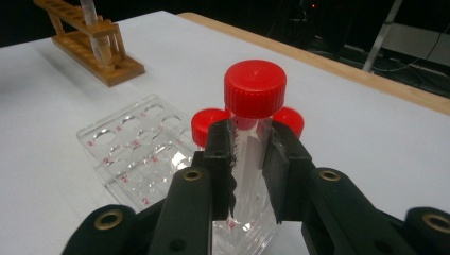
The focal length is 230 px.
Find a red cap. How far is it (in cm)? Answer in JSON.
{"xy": [255, 77], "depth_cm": 6.4}
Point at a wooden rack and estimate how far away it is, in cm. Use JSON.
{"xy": [116, 68], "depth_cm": 37.7}
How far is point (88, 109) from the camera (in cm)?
32.0
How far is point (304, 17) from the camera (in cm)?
182.1
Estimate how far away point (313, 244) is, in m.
0.066
